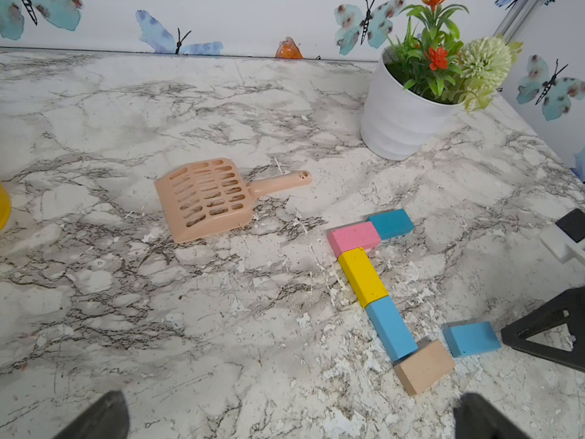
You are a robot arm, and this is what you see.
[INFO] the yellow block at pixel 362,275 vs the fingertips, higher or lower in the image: Higher
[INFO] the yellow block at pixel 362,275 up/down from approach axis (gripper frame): Down 13.6 cm
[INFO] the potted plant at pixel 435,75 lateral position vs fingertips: Right 18.1 cm
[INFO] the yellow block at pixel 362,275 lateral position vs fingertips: Right 8.2 cm
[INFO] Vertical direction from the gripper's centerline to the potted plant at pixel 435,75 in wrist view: Up
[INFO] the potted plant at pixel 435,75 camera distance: 41.4 cm
